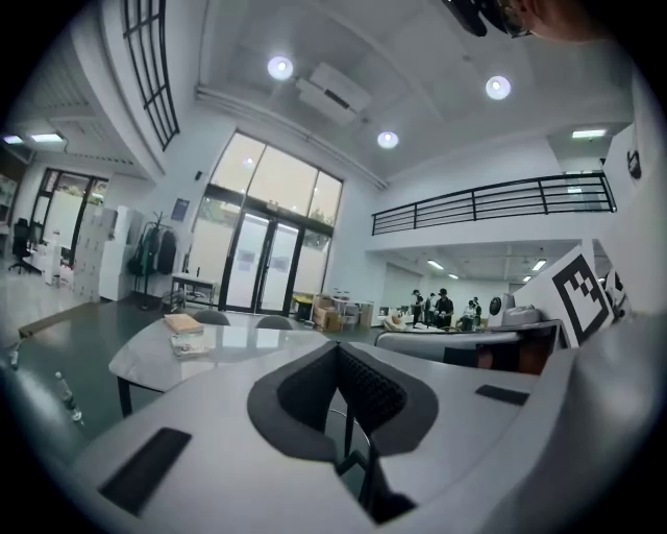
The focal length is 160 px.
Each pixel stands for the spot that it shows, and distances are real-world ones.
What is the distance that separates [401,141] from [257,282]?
18.345ft

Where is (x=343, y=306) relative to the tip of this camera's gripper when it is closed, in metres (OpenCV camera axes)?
(0.176, 1.028, 3.802)

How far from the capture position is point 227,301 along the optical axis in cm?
311.8

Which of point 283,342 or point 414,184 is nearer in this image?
point 283,342

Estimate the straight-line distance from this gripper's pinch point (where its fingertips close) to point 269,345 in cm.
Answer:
90.8

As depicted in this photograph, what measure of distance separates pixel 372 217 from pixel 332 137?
2820mm

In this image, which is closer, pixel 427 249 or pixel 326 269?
pixel 427 249

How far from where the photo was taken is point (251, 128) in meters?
2.95

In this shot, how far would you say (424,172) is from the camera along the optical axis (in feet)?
12.78

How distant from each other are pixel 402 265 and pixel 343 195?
355.1 cm

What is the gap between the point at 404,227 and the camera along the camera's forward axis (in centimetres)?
402.3

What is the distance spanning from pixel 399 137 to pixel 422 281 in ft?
20.26

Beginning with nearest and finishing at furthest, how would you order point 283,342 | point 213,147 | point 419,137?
1. point 283,342
2. point 213,147
3. point 419,137

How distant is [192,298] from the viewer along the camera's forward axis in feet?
6.92

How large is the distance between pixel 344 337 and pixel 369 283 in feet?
7.59

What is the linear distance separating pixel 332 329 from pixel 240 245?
290.8cm

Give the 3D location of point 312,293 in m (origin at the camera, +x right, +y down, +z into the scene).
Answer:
(-0.677, 0.843, 4.343)

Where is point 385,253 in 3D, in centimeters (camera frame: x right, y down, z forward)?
(176.0, -35.2, 549.9)

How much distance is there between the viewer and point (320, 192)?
14.446 feet

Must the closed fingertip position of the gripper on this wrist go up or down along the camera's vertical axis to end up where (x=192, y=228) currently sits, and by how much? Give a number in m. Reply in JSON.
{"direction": "up", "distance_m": 0.783}

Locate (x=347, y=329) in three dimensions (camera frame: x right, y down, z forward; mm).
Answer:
(301, 1728, 3955)

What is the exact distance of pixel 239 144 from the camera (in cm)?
301.2

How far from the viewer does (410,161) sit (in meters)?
4.22

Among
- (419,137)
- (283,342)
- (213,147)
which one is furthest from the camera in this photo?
(419,137)

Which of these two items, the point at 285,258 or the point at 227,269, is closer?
the point at 227,269

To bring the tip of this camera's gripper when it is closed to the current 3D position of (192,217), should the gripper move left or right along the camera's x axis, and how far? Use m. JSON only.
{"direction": "left", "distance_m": 2.930}

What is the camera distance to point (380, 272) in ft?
17.99
